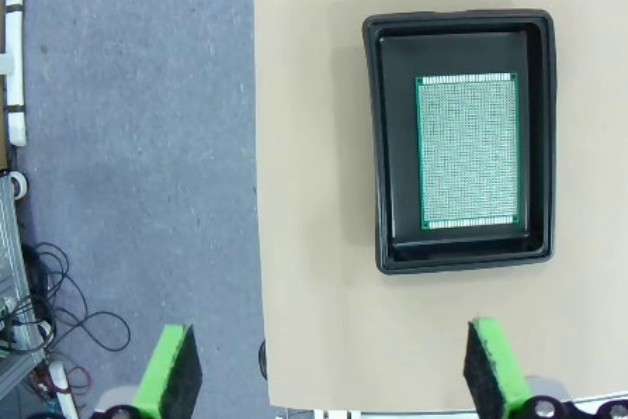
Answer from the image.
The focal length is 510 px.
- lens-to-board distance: 15.0 in
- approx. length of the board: 4.7 in
